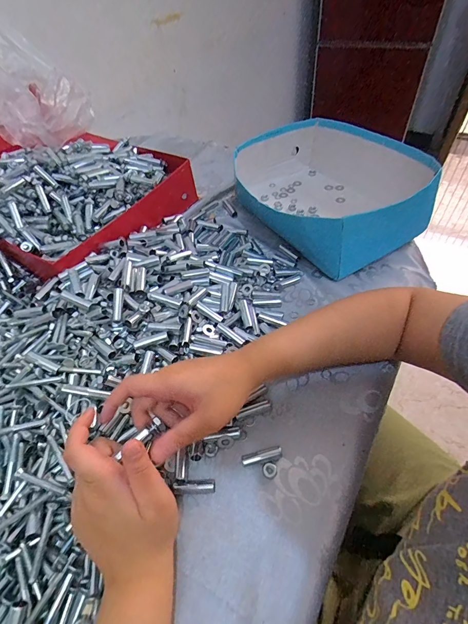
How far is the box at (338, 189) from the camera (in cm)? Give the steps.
Endpoints: (234, 176), (441, 176)
Physical span ~ 34.1 cm
Span in the image = 441 - 234 = 207 px
Focal length ~ 320 px
Depth = focal length * physical span / span in the image = 320 * 34.1 / 207 = 52.7 cm
